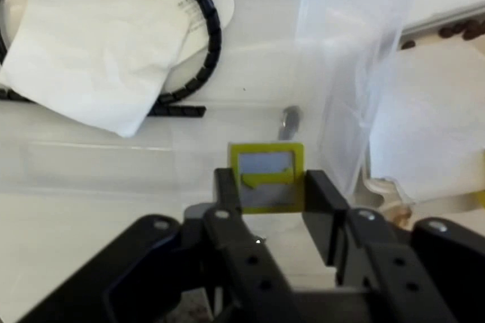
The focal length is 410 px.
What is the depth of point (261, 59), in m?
0.345
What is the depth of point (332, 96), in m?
0.359
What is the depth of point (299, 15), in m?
0.326
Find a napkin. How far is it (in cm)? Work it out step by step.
Location: (94, 47)
Edge pixels: (24, 15), (164, 80)
Apparent span = √((164 - 24)² + (80 - 15)²) = 154 px
Real span ≈ 12.2 cm
Depth = focal length · real span / apparent span = 410 · 12.2 / 154 = 32.5 cm
